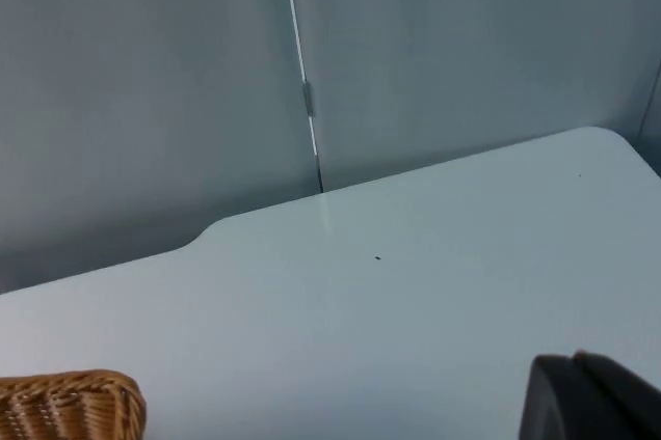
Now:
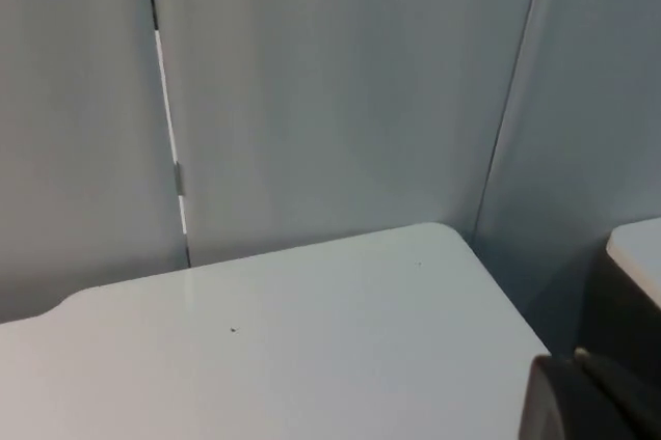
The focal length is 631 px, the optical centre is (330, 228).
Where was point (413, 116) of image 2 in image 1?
[575, 2]
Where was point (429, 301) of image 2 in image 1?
[594, 219]
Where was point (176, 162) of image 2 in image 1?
[305, 80]
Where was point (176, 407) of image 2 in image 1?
[326, 341]
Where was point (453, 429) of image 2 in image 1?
[636, 364]
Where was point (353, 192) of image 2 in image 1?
[500, 98]
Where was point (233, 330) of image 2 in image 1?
[376, 259]
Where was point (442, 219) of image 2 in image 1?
[601, 123]
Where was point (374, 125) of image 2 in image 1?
[528, 16]
